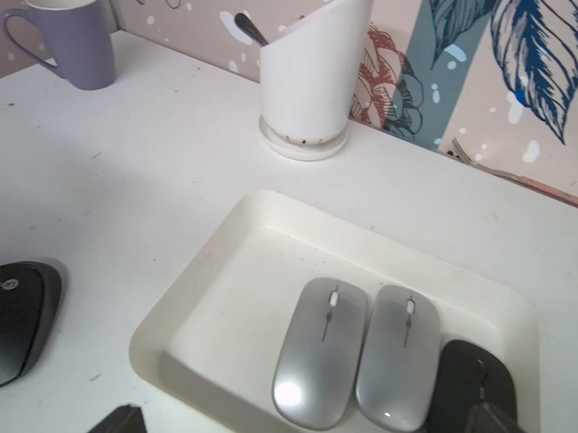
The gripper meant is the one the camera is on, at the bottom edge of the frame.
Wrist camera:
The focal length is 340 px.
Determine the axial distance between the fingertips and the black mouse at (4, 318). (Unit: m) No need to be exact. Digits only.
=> 0.13
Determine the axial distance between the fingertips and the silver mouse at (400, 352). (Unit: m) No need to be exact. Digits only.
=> 0.13
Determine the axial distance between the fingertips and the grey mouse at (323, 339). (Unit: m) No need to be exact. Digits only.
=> 0.14
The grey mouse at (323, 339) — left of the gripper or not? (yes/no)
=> No
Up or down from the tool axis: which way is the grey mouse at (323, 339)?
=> down
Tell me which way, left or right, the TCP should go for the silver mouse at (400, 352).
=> right
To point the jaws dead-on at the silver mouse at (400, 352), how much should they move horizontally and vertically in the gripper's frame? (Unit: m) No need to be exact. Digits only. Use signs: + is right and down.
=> [0.07, 0.11]
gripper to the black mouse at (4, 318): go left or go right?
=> left
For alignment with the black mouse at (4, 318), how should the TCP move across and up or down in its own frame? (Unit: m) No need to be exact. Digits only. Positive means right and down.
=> [-0.21, 0.08]
